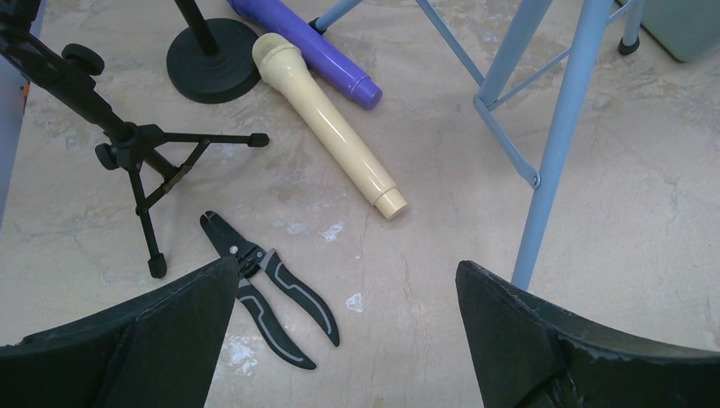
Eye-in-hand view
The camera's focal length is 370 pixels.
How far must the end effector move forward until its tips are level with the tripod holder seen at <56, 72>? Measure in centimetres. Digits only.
11.8
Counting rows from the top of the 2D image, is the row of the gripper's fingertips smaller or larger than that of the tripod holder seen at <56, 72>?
Larger
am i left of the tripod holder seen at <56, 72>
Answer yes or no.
No
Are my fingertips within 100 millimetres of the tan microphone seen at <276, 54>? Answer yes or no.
No
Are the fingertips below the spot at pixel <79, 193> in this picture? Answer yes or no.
Yes
